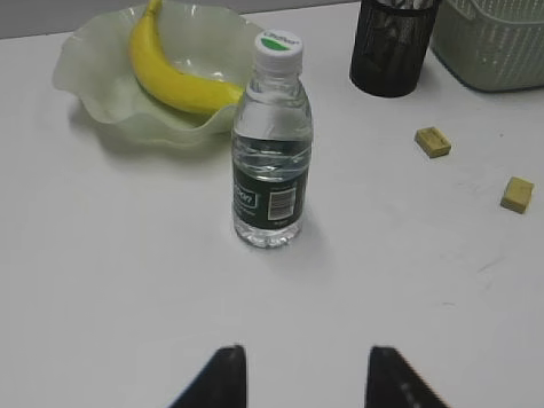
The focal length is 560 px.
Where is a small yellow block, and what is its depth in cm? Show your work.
Location: (428, 139)
Edge pixels: (422, 128), (444, 155)
Size in pixels = sqrt((444 - 422)^2 + (155 - 128)^2) = 35 px
Physical size ≈ 3.5 cm
Depth = focal length * physical size / size in pixels = 560 * 3.5 / 35 = 56.0 cm
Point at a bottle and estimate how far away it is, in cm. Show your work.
Location: (274, 127)
Edge pixels: (233, 138), (312, 138)
Size in pixels = 312 - 233 = 79 px
Physical size ≈ 5.5 cm
Depth = focal length * physical size / size in pixels = 560 * 5.5 / 79 = 39.0 cm
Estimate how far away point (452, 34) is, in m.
0.625
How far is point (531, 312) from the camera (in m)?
0.438
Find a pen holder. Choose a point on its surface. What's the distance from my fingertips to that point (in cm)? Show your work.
Where the fingertips would meet: pixel (306, 402), depth ≈ 12.0 cm
Pen holder: pixel (393, 36), depth ≈ 56.5 cm
Ahead = object depth - fingertip depth = 56.5 - 12.0 = 44.5 cm
Right of the fingertips ≈ 9.7 cm
Down from the fingertips ≈ -23.5 cm
Straight-line distance = sqrt(ahead^2 + right^2 + down^2) = sqrt(44.5^2 + 9.7^2 + (-23.5)^2) = 51.3 cm
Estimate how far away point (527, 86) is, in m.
0.632
